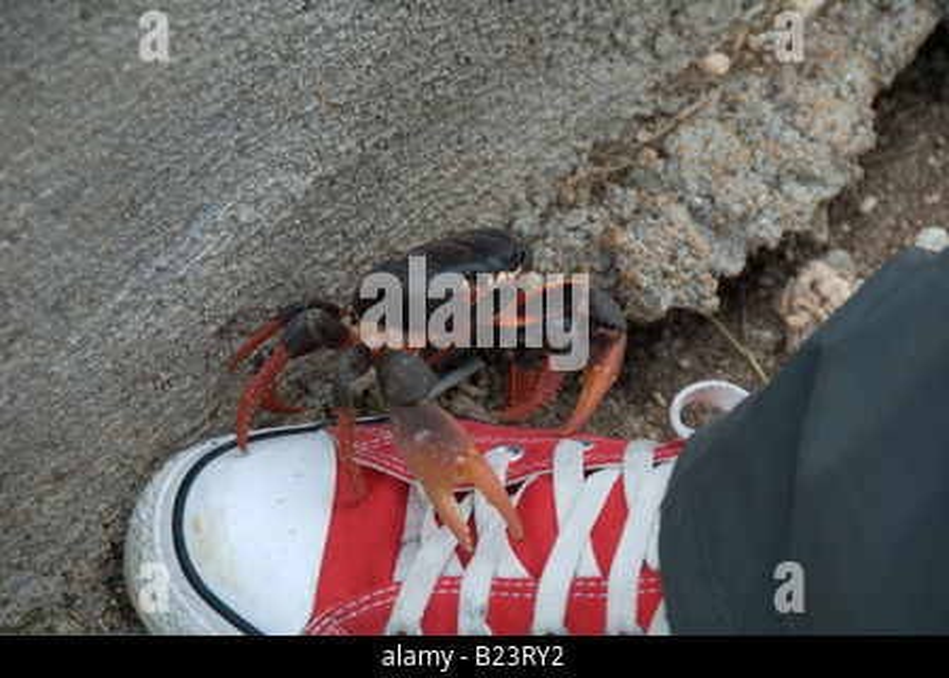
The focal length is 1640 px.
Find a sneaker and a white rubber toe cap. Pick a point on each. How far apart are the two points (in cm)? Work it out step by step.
Sneaker: at (397, 539), depth: about 58.7 cm
White rubber toe cap: at (234, 534), depth: about 57.7 cm
Gap across the image: about 5.7 cm
Depth gap = 58.7 - 57.7 = 1.0 cm
Distance = sqrt(gap across the image^2 + depth gap^2) = sqrt(5.7^2 + 1.0^2) = 5.8 cm
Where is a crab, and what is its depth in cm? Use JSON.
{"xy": [420, 357], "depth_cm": 61.0}
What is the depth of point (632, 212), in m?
0.70
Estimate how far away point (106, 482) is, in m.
0.59
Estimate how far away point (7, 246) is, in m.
0.52
